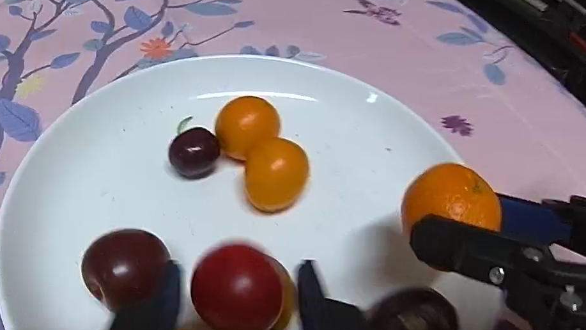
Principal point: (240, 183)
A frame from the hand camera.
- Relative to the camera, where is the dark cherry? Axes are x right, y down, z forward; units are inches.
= (-0.9, -0.5, 8.5)
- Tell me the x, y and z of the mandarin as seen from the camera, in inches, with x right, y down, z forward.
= (3.2, 0.4, 5.3)
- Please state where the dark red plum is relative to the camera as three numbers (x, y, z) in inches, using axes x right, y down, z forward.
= (-1.8, 1.4, 5.9)
